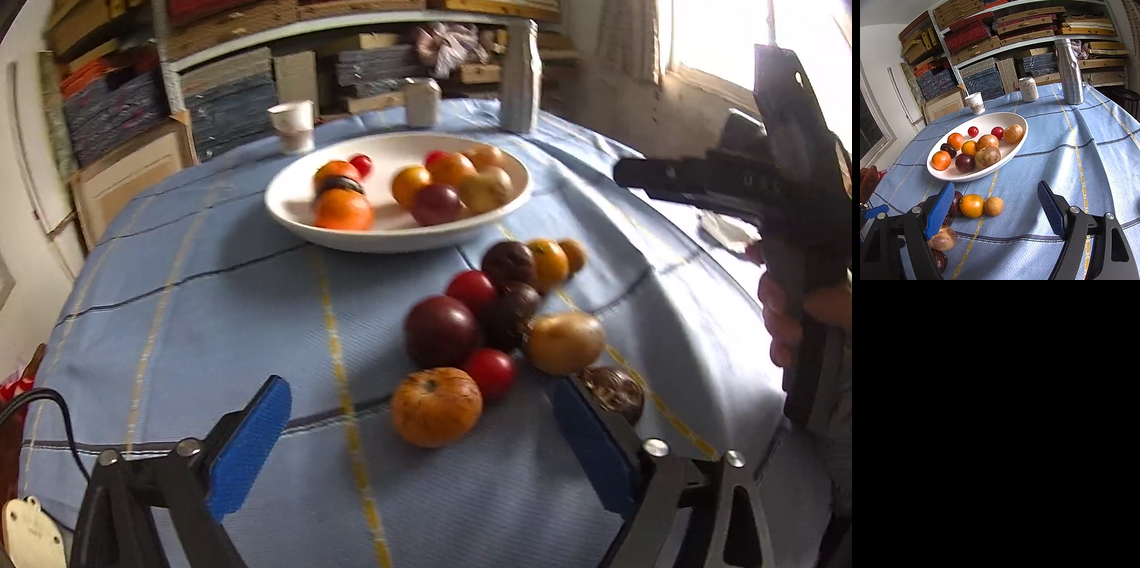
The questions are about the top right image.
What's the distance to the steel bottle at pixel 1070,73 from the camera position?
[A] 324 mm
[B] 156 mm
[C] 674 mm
A
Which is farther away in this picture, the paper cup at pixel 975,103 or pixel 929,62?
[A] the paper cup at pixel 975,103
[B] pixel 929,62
B
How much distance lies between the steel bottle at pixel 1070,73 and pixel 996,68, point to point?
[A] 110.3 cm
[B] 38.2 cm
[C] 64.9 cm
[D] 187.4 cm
A
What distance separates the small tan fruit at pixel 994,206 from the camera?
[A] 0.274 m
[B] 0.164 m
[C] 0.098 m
B
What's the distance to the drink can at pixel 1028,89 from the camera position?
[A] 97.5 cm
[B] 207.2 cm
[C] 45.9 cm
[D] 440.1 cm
C
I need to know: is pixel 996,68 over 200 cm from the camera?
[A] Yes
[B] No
B
